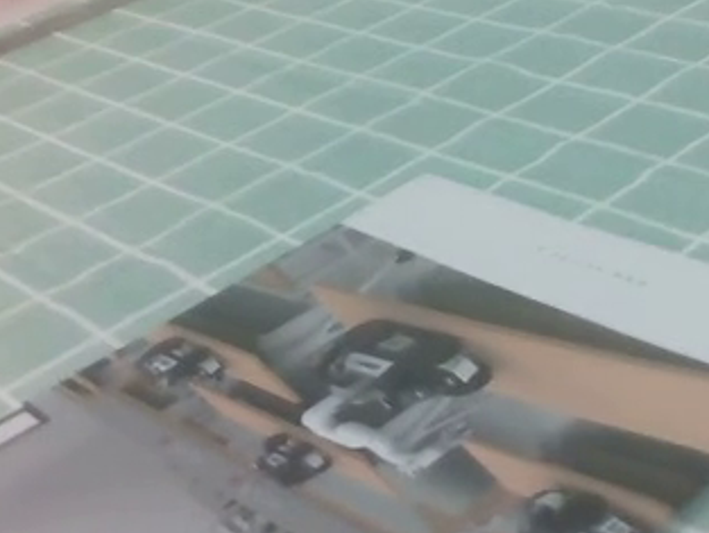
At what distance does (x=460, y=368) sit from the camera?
1.482 feet

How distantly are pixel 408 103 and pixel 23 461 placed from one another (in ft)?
0.942

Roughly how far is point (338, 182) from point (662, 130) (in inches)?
5.64

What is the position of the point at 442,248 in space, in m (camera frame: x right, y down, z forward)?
(0.034, -0.007, 0.529)

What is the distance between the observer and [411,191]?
58.0 centimetres

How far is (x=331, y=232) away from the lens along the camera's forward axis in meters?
0.561

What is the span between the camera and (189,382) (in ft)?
1.579

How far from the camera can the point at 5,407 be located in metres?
0.495

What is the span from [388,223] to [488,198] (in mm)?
42

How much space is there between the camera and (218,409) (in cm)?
46.2

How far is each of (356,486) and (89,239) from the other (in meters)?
0.241

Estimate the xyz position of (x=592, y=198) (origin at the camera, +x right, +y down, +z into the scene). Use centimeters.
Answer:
(9.5, -2.7, 54.2)

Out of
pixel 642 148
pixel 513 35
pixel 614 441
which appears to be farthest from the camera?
pixel 513 35

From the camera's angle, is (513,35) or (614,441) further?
(513,35)

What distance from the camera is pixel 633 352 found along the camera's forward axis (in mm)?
438

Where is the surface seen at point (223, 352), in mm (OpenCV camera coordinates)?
(-46, 31, 494)

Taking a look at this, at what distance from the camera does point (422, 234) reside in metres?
0.542

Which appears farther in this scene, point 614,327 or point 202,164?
point 202,164

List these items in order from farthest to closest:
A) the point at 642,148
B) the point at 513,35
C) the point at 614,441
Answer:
the point at 513,35
the point at 642,148
the point at 614,441

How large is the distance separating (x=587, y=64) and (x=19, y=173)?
0.933ft

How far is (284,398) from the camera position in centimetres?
45.9

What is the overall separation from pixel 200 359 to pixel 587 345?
0.139 metres

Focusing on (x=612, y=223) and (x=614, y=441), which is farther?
(x=612, y=223)
